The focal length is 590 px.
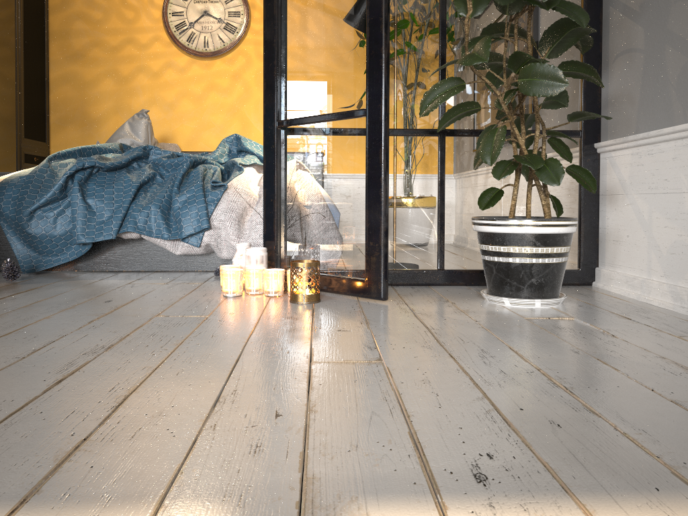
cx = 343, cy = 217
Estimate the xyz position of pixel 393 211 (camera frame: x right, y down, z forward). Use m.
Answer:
(0.20, -0.02, 2.47)

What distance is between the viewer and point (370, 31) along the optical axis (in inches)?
80.3

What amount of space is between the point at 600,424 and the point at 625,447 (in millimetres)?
86

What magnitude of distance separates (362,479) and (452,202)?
183 cm

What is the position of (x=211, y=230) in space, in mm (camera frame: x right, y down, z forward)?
(-617, 63, 2780)

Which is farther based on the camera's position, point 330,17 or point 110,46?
point 110,46

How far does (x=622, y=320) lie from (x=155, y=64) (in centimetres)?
436

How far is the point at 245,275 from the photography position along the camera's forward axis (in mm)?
2200

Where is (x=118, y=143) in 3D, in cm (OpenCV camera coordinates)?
(-129, -42, 340)

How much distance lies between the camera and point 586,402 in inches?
40.1

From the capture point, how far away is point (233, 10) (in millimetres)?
4992

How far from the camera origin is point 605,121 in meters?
2.44

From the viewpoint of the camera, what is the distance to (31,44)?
184 inches

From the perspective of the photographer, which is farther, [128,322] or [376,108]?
[376,108]

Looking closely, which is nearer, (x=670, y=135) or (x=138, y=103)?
(x=670, y=135)

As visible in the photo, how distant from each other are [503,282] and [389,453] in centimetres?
129

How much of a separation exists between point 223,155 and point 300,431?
2656 mm

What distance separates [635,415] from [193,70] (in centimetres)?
470

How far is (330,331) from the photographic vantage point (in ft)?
5.19

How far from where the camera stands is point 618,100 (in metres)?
2.34

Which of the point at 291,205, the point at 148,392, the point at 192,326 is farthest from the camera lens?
the point at 291,205

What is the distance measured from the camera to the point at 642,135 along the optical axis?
6.92ft

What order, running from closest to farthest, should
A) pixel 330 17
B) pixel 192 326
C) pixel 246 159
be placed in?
pixel 192 326
pixel 330 17
pixel 246 159
